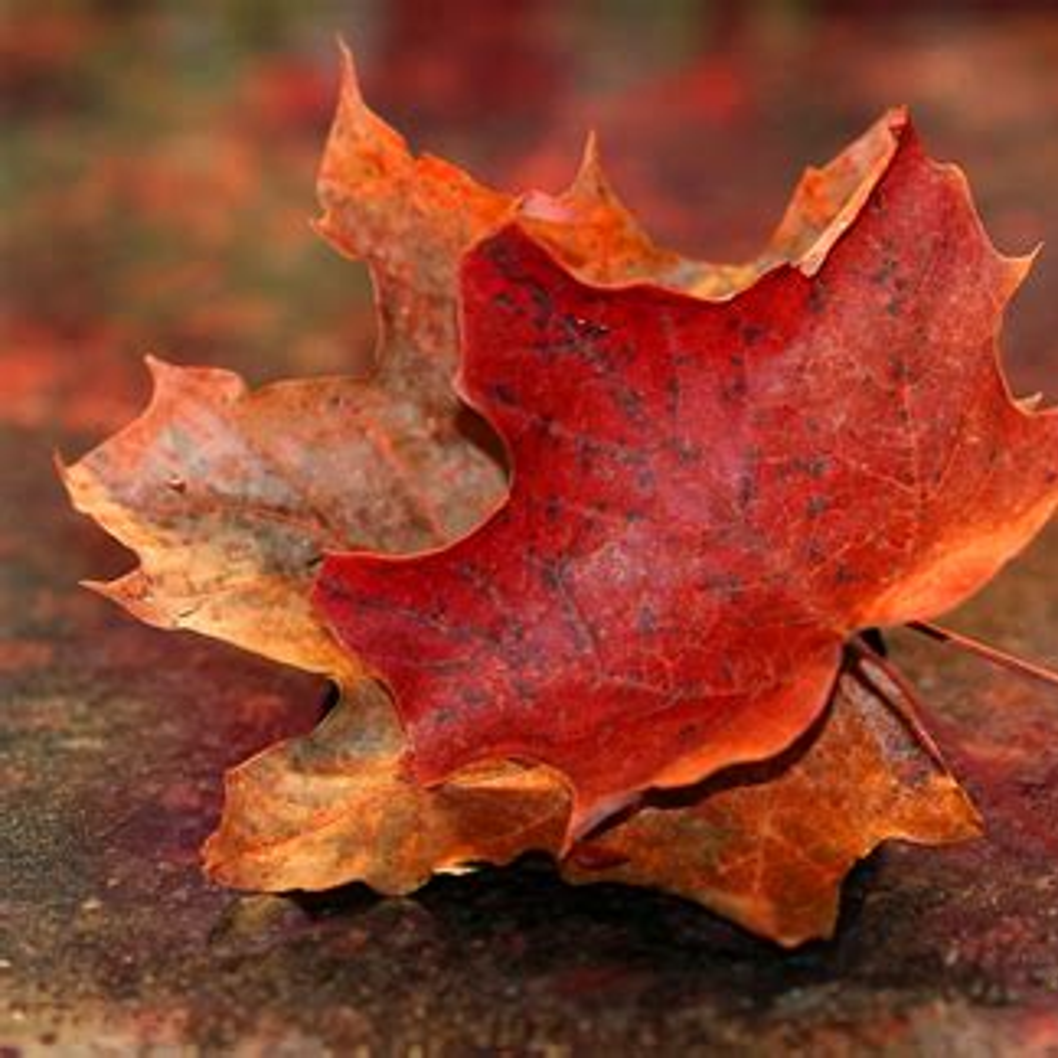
Estimate how far from the lens the fallen leaf at x=422, y=491 is.
Answer:
From the lens, the fallen leaf at x=422, y=491 is about 330 mm away.
What's the camera's distance to the point at x=520, y=677?
Answer:
From the lens, the point at x=520, y=677 is about 288 mm away.
Find the depth of the red maple leaf at x=710, y=494.
Answer:
Relative to the camera, the red maple leaf at x=710, y=494 sits at a depth of 294 mm.
Can you measure the fallen leaf at x=422, y=491 to the point at x=148, y=455?
Answer:
Between the fallen leaf at x=422, y=491 and the point at x=148, y=455, the distance is 25 mm.
What is the direct line distance between the red maple leaf at x=710, y=494 and the point at x=409, y=674?
Answer:
Measured point to point, the red maple leaf at x=710, y=494 and the point at x=409, y=674 are 29 mm apart.
